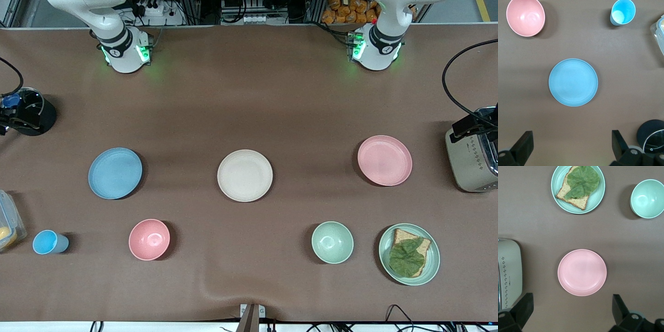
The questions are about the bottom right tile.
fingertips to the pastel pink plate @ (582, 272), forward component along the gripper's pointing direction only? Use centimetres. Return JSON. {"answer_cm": 39.3}
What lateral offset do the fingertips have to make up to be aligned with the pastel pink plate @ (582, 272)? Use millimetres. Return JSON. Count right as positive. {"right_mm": 12}
